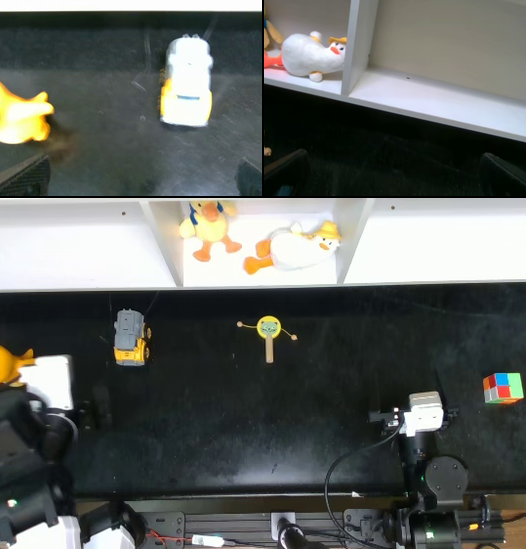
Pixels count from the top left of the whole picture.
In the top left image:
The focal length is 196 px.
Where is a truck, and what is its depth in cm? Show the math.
Pixel: (186, 82)
Opposite edges: (183, 125), (192, 35)
Span in the image = sqrt((192 - 183)**2 + (125 - 35)**2) = 90 px
True span ~ 11.6 cm
Distance from the camera = focal length * true span / span in the image = 196 * 11.6 / 90 = 25.3 cm
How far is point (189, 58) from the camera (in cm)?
23.8
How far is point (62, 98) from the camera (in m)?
0.31
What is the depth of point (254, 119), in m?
0.27
